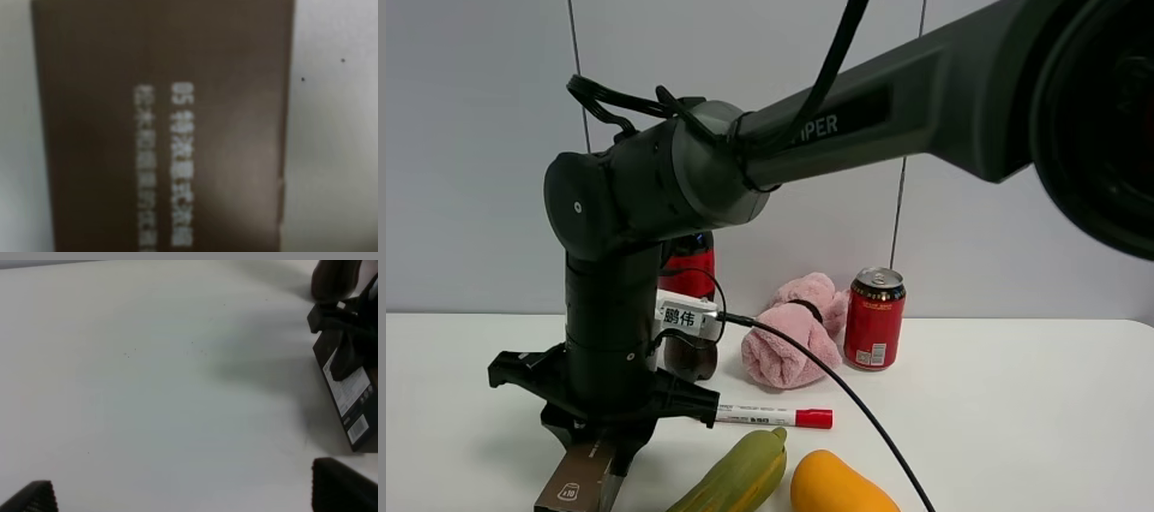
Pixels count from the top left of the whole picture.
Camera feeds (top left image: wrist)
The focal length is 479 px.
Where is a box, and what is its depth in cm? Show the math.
Pixel: (167, 170)
Endpoints: (47, 164), (283, 164)
Size in the image = 283 - 47 = 236 px
Real size ≈ 3.7 cm
Distance = focal length · real size / size in the image = 479 · 3.7 / 236 = 7.5 cm
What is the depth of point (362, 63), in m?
0.129
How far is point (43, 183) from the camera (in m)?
0.159
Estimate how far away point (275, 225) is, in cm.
7.7
